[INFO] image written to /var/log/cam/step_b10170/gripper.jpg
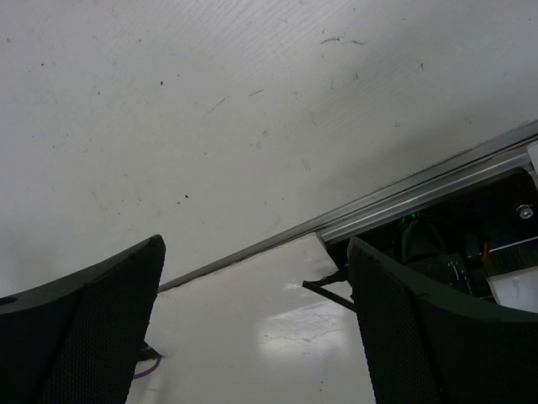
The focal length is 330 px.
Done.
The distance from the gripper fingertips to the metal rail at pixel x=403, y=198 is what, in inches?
8.9
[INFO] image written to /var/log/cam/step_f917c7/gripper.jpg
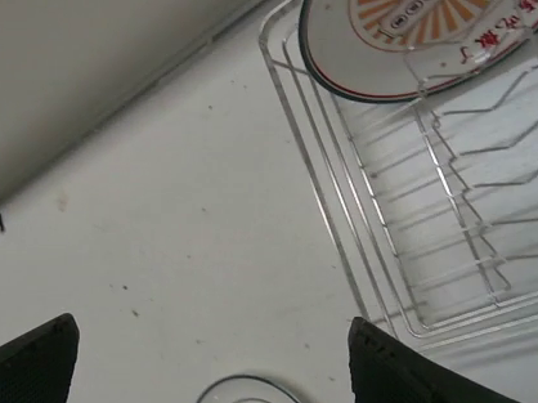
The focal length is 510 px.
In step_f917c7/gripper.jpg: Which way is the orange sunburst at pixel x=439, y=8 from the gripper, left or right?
right
